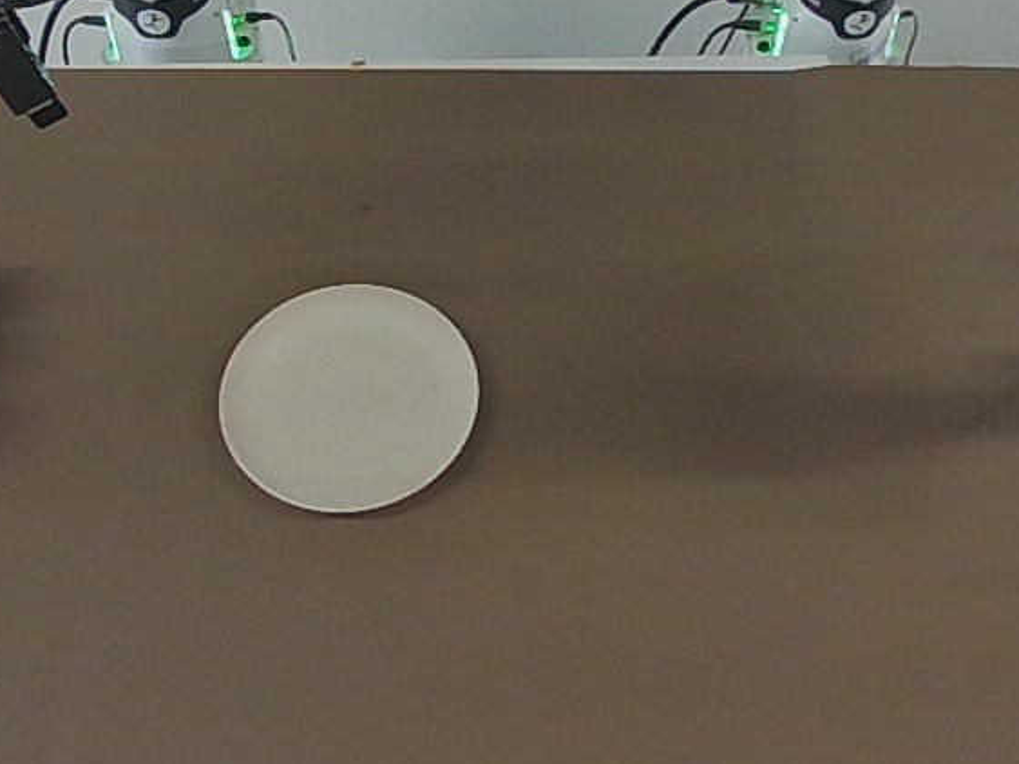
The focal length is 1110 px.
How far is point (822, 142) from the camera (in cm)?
119.3
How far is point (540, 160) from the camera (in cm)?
117.2
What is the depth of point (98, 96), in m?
1.21
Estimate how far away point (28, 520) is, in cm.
92.6
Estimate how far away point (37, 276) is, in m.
1.07
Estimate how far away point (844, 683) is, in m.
0.86
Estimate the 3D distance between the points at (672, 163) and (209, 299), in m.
0.49
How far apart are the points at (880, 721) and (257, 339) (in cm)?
60.8
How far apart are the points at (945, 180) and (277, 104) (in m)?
0.72
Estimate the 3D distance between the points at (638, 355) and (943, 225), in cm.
35.5
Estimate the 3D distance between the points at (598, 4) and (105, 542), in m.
1.38
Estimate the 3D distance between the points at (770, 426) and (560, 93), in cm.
45.0
